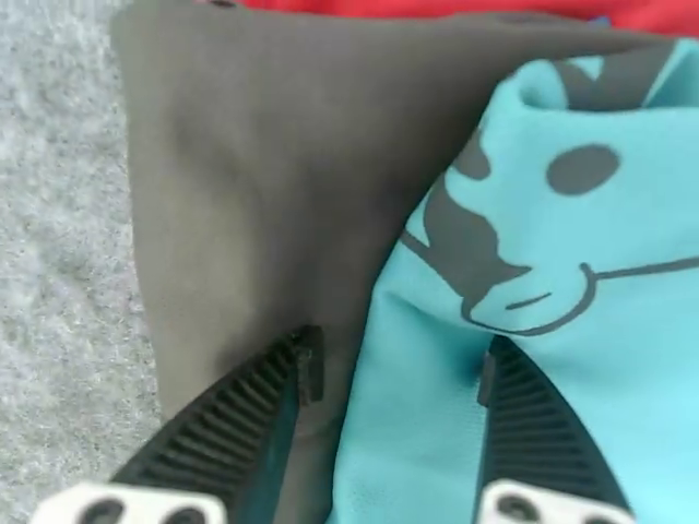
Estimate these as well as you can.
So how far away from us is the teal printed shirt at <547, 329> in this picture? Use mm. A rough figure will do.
125

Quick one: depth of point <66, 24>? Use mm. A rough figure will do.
146

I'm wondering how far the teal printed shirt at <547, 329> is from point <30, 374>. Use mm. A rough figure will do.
185

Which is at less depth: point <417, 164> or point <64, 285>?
point <417, 164>

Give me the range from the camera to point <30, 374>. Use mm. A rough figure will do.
187

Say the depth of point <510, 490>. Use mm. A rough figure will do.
75

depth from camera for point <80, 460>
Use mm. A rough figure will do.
202

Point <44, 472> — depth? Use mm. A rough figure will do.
203

